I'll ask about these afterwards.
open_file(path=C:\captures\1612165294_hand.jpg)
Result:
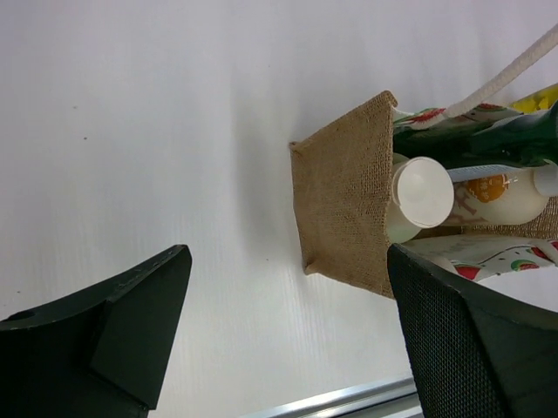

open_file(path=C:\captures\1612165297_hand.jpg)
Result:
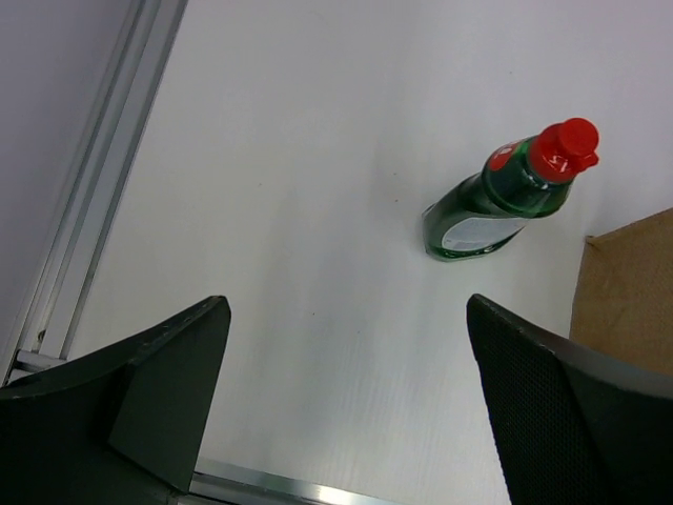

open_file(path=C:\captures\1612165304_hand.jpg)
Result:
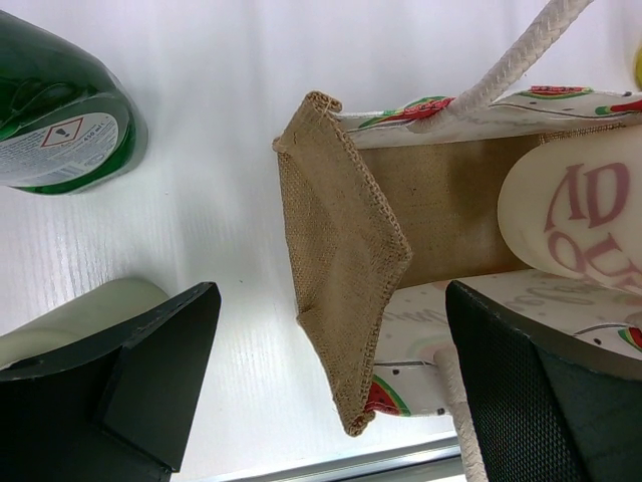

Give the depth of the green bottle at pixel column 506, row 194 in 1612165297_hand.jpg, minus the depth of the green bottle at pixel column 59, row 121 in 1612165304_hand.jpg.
0.094 m
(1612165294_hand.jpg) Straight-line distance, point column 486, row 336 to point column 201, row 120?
about 0.308 m
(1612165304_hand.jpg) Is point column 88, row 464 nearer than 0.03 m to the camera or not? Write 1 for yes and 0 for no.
0
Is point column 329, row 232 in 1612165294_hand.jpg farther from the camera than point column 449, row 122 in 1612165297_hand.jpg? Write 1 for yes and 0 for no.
0
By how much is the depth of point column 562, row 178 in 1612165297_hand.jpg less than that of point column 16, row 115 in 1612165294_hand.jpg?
0.063 m
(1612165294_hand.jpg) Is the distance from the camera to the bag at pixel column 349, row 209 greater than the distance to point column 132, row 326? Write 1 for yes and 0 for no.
1
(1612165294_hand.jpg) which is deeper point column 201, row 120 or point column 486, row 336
point column 201, row 120
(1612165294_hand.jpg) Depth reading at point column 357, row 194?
about 0.240 m
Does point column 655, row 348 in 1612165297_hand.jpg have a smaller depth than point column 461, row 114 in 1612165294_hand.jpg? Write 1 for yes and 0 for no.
0
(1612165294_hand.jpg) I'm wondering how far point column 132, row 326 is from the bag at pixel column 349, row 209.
about 0.180 m
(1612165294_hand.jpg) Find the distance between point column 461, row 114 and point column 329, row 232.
about 0.135 m
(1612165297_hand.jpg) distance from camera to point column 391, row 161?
about 0.422 m
